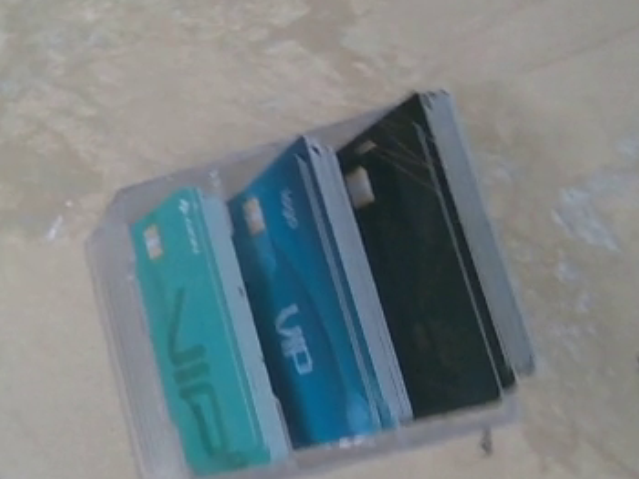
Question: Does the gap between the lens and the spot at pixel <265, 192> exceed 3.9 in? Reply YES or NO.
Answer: YES

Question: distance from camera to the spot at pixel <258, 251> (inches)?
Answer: about 9.3 in

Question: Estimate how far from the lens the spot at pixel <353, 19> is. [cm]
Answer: about 31.2 cm

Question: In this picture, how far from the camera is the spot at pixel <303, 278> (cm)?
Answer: about 22.3 cm

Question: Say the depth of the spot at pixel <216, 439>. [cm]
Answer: about 22.3 cm

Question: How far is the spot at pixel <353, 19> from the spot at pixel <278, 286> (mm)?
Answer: about 136 mm

